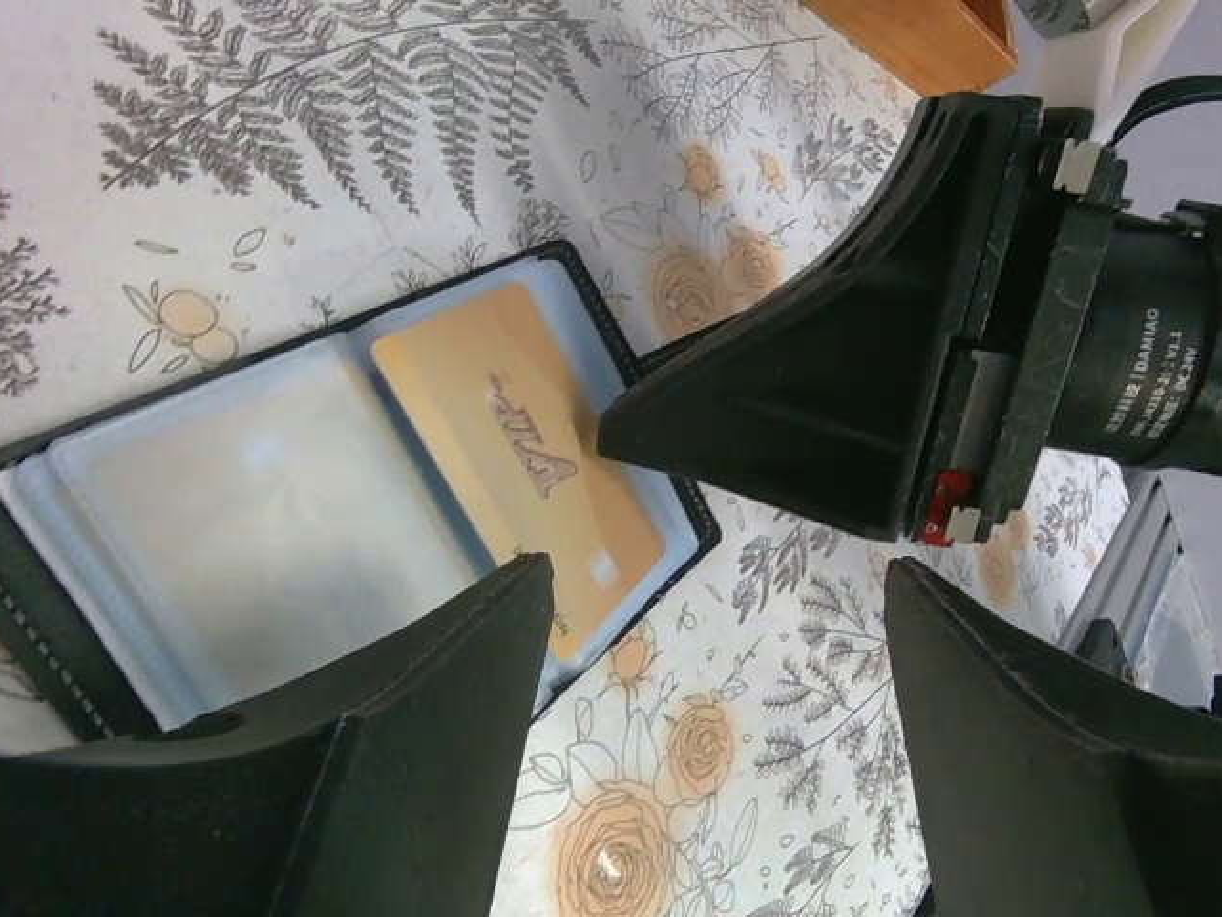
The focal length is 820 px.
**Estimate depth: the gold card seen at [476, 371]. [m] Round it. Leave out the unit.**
0.20

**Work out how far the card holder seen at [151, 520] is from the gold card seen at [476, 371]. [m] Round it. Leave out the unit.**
0.08

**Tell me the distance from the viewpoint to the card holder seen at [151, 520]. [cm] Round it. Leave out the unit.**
15

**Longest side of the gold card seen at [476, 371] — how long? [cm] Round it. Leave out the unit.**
9

